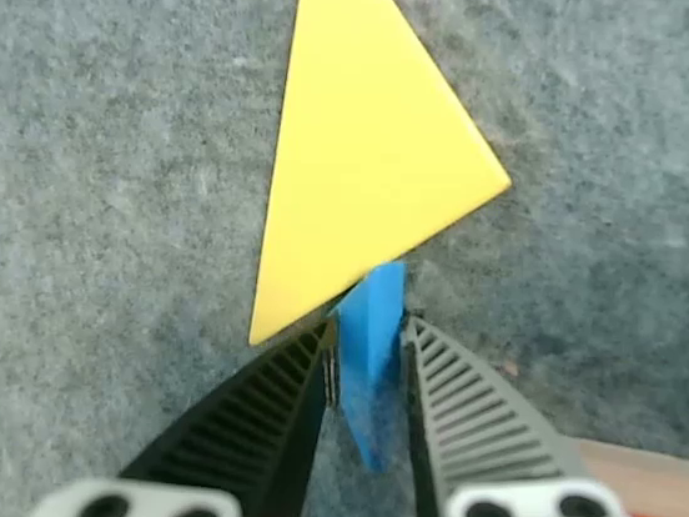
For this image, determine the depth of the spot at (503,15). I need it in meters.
0.105 m.
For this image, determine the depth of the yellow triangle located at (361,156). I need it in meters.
0.118 m.
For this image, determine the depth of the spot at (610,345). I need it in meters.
0.114 m.
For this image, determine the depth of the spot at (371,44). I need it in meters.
0.113 m.
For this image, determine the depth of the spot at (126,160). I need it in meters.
0.136 m.
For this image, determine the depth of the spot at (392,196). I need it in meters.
0.118 m.
